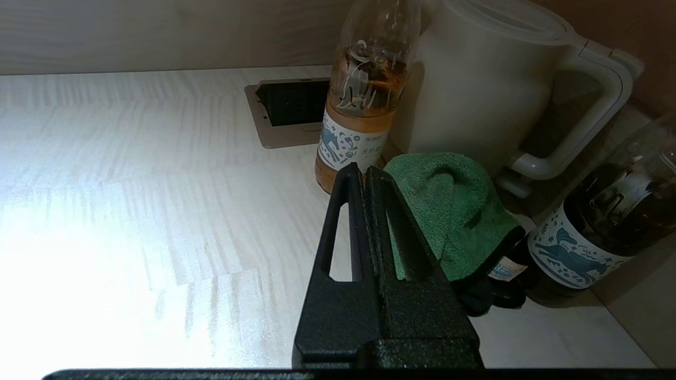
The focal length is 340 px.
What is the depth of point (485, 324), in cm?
29.4
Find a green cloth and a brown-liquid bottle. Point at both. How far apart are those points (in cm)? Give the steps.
Green cloth: pixel (454, 210), depth: about 29.6 cm
Brown-liquid bottle: pixel (364, 106), depth: about 29.1 cm
Offset in the image plane: about 12.0 cm
Depth offset = 29.6 - 29.1 = 0.5 cm
Straight-line distance = sqrt(offset in the image plane^2 + depth offset^2) = sqrt(12.0^2 + 0.5^2) = 12.0 cm
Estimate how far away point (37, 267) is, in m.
0.261
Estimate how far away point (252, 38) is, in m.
0.464
